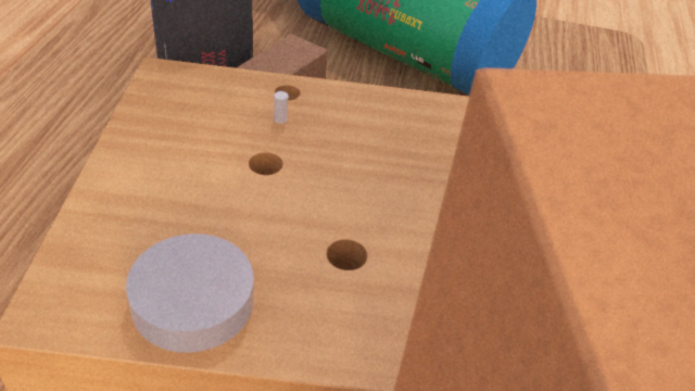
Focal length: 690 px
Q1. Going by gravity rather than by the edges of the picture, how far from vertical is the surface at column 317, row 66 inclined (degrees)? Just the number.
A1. 0

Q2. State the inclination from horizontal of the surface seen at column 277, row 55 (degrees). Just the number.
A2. 0

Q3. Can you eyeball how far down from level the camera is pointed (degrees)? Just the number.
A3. 43

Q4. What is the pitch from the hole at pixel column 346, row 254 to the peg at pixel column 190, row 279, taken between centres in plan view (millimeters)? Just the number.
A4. 54

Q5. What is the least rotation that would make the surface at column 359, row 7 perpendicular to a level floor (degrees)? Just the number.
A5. 8

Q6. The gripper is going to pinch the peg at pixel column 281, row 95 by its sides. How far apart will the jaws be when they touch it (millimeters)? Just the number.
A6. 6

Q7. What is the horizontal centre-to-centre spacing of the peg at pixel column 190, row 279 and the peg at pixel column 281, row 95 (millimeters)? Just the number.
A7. 99

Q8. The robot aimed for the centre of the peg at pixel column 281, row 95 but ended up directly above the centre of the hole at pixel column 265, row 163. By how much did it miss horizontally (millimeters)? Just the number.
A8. 29

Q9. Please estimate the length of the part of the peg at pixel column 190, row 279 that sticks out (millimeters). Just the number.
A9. 11

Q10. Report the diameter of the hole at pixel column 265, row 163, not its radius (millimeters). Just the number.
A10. 14

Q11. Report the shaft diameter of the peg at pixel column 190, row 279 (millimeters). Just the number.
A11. 38

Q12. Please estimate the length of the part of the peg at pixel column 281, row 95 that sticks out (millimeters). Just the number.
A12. 12

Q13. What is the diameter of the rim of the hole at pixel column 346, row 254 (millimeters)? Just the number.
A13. 14

